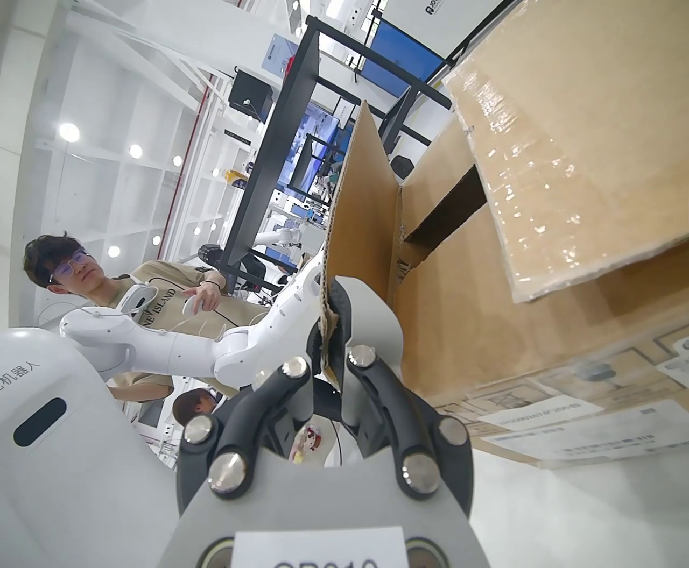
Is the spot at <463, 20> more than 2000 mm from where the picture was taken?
Yes

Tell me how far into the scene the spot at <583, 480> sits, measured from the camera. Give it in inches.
7.2 in, roughly.

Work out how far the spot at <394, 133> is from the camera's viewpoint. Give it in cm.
The camera is 80.5 cm from the spot at <394, 133>.

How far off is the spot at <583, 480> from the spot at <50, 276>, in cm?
The distance is about 129.0 cm.

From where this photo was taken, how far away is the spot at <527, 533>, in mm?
It's roughly 204 mm from the lens.

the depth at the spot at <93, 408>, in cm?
Depth: 34.2 cm.

